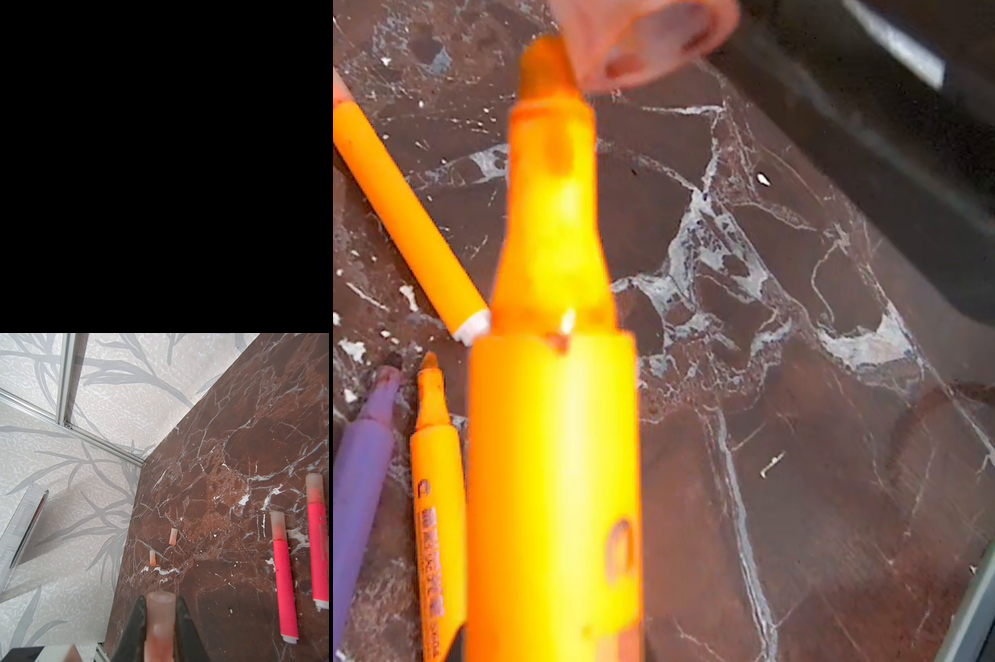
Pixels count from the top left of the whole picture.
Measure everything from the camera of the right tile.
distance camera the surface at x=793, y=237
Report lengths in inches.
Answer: 14.8 inches
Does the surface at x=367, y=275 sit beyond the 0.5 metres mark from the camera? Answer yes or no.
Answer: No
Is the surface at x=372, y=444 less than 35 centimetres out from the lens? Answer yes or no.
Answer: Yes
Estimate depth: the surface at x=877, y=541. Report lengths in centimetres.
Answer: 31.3 centimetres
